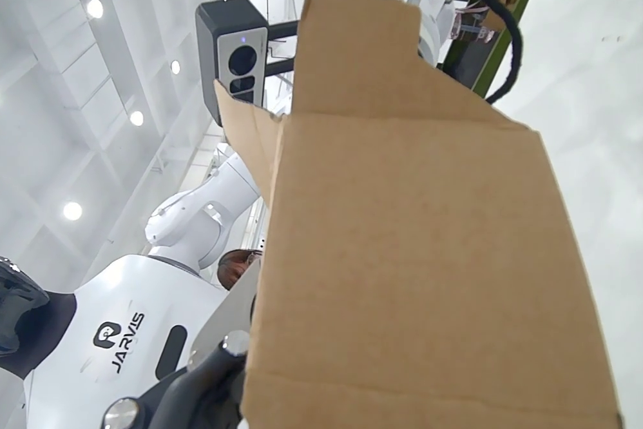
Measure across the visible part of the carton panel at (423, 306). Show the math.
True size ≈ 7.0 cm
Edge pixels: (254, 319), (592, 294)
Size in pixels = √((592 - 254)² + (319 - 294)²) = 339 px
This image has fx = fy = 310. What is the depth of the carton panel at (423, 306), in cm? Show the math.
Depth = focal length · true size / size in pixels = 310 · 7.0 / 339 = 6.4 cm
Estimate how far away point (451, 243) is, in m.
0.067
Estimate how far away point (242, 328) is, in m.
0.092
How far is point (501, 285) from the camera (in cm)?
6.2
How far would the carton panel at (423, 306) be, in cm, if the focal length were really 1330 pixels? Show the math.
Depth = focal length · true size / size in pixels = 1330 · 7.0 / 339 = 27.5 cm
